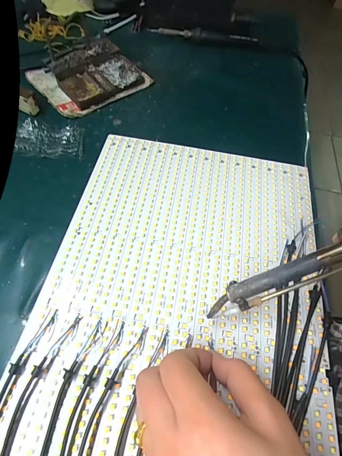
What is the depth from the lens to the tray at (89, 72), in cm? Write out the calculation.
Edges: (25, 72), (153, 82)
Actual size across the view ≈ 19.0 cm
Apparent size = √((153 − 25)² + (82 − 72)²) = 128 px
Focal length ≈ 280 px
Distance from the camera = focal length × actual size / apparent size = 280 × 19.0 / 128 = 41.6 cm
